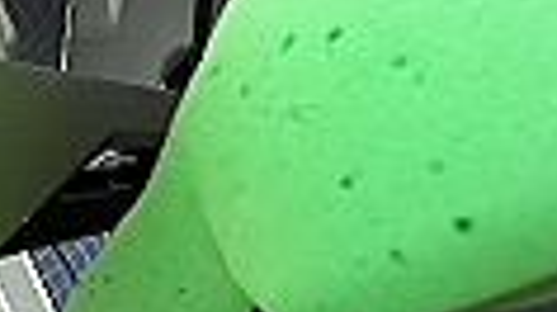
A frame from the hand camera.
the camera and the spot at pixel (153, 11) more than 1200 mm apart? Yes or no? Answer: No.
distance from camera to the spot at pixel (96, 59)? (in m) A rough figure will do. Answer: 0.55
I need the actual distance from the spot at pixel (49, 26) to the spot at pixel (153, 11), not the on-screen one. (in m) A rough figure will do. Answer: 0.53
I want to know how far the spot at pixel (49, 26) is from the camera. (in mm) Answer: 877
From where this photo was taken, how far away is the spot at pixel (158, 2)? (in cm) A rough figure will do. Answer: 51
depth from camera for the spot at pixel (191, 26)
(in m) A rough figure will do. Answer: 0.49
